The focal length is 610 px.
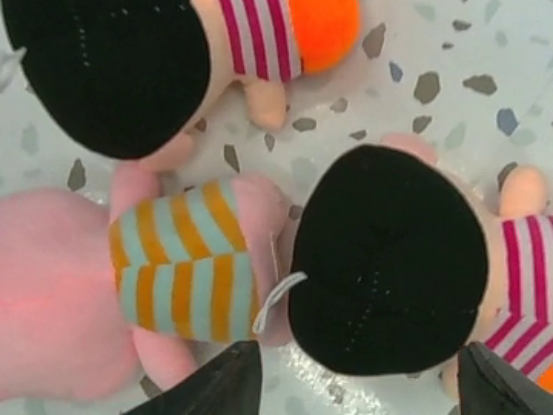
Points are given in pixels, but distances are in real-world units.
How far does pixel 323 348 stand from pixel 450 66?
18.2 centimetres

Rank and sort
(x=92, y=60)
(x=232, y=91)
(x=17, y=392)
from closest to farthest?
(x=92, y=60)
(x=17, y=392)
(x=232, y=91)

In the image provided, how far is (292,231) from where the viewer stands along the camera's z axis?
1.155 feet

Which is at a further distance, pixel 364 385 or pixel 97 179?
pixel 97 179

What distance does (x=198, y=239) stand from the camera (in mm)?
293

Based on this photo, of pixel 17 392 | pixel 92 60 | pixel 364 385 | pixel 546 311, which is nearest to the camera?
pixel 546 311

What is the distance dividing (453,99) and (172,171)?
0.170m

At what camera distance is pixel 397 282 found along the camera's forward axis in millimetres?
254

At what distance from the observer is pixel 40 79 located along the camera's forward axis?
11.93 inches

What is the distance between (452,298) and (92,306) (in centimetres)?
16.9

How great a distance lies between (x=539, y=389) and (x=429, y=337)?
16.9 centimetres

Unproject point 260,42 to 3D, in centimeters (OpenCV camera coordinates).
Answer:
(-0.7, -8.0, 31.3)

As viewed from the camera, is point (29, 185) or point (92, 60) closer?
point (92, 60)

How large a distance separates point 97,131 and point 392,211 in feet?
0.498

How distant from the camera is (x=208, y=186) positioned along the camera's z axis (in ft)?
1.028

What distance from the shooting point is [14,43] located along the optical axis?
1.022 feet

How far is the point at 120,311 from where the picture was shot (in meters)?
0.305

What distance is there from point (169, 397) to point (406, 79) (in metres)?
0.285

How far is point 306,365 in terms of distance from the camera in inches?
13.93

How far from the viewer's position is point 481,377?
11.3cm

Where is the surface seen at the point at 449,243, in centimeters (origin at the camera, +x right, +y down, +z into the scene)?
(7.6, 1.6, 25.8)

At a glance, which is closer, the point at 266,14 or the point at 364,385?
the point at 266,14

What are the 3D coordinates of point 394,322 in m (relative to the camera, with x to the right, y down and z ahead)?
(0.052, 0.050, 0.260)
